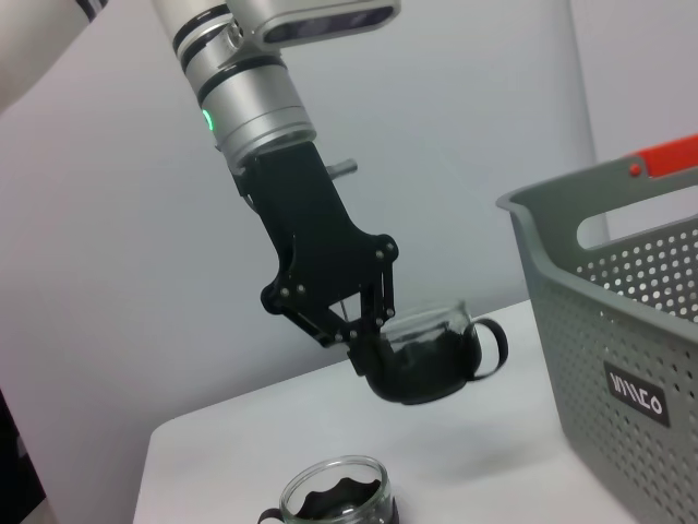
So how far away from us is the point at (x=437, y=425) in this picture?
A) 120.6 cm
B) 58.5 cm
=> B)
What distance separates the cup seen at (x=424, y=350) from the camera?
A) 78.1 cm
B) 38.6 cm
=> B)
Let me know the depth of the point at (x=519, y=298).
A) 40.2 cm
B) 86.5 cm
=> B)
